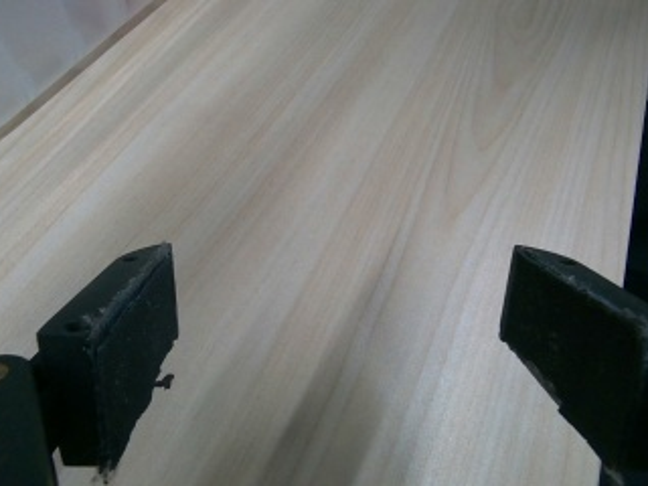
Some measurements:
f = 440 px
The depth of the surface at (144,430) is 12 cm.
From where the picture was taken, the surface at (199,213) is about 15 cm away.
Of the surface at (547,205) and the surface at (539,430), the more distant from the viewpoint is the surface at (547,205).
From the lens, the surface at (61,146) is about 16 cm away.
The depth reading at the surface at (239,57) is 19 cm.
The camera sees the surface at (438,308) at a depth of 15 cm.
